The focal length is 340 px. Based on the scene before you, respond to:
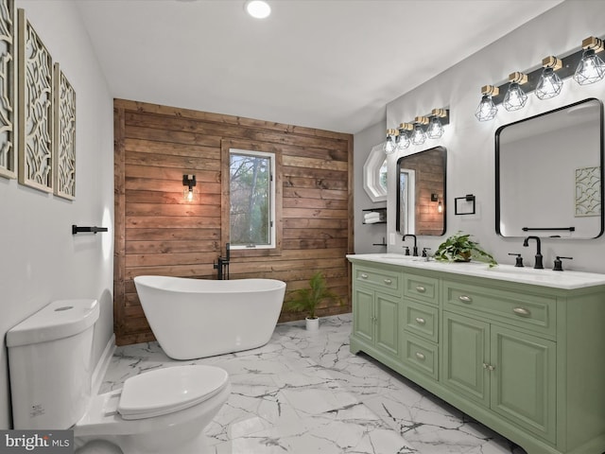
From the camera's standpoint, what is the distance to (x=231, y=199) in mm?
3961

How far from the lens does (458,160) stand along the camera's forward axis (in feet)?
8.91

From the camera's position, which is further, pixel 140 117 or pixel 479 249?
pixel 140 117

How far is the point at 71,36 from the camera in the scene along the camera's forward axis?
1.94m

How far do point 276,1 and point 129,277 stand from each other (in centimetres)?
285

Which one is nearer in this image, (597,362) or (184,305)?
(597,362)

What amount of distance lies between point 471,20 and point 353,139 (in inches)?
98.0

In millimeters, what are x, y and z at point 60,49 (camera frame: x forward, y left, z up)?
(1740, 1255, 917)

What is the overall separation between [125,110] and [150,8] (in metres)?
1.65

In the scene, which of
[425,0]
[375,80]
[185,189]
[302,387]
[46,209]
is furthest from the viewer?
[185,189]

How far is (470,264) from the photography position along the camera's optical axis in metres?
2.37

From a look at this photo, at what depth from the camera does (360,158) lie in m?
4.49

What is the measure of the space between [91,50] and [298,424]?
2.92 metres

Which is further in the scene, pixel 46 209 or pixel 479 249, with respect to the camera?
pixel 479 249

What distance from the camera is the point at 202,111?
148 inches

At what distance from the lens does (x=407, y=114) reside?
3.26 metres

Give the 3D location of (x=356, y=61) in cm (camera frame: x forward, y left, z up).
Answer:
(269, -43, 132)

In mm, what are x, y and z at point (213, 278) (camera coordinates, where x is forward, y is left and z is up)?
(3809, 1012, -584)

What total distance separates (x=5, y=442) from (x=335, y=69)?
9.54 feet

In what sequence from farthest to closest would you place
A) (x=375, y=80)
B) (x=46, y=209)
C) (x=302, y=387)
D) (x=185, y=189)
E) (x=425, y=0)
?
(x=185, y=189) > (x=375, y=80) > (x=302, y=387) > (x=425, y=0) > (x=46, y=209)

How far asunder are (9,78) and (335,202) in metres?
3.67

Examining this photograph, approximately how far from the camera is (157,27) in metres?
2.25

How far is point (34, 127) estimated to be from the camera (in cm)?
135
